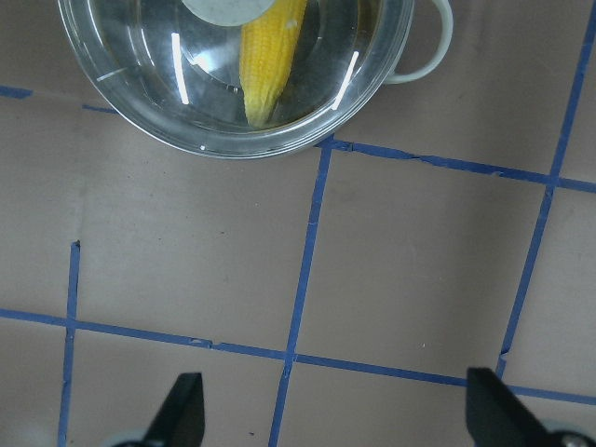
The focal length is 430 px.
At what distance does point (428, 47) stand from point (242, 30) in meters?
0.192

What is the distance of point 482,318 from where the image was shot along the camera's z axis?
476 mm

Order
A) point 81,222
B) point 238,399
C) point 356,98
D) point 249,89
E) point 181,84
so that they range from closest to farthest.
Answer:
point 356,98 → point 249,89 → point 181,84 → point 81,222 → point 238,399

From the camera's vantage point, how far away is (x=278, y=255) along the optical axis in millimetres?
463

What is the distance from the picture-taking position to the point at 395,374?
48.8cm

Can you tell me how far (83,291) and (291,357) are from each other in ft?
0.785

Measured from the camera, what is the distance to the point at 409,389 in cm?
49.2

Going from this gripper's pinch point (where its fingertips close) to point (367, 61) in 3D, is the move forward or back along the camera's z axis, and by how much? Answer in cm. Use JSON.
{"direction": "forward", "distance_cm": 14.9}

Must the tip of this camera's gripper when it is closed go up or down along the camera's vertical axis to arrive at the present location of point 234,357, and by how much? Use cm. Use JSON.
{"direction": "down", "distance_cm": 9.2}

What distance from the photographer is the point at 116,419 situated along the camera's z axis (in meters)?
0.499

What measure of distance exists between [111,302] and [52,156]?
0.539 feet

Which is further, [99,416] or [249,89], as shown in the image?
[99,416]

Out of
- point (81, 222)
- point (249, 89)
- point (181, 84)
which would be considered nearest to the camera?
point (249, 89)

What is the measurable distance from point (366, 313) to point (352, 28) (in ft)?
0.943

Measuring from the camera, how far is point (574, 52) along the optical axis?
0.425m

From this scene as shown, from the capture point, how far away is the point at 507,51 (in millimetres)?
425

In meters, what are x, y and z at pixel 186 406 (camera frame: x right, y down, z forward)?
(-0.033, 0.053, 0.125)

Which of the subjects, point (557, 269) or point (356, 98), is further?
point (557, 269)

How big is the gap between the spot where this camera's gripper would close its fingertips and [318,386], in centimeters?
35.5

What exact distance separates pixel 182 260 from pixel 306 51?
247 mm

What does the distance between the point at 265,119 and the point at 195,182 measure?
122 millimetres

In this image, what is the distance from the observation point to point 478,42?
42.4cm

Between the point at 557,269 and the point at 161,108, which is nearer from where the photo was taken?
the point at 161,108

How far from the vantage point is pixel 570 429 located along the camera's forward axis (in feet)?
1.643

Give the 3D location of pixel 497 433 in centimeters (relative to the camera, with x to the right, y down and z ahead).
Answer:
(5.6, 5.9, 12.2)

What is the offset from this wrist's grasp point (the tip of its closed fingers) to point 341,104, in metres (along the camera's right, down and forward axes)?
(0.018, -0.144, 0.155)

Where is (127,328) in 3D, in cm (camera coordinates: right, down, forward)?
(-19.1, 11.6, 47.8)
